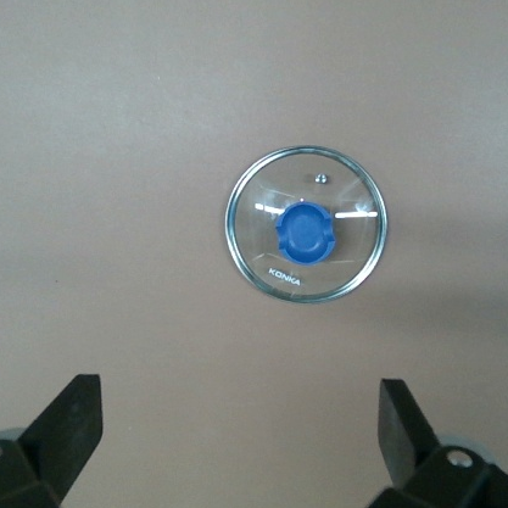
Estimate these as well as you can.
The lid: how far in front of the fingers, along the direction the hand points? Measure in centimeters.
It's 29.5 cm.
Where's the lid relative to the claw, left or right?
Going by the photo, right.
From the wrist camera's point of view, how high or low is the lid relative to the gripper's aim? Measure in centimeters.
Moving 3.9 cm up aligns it.
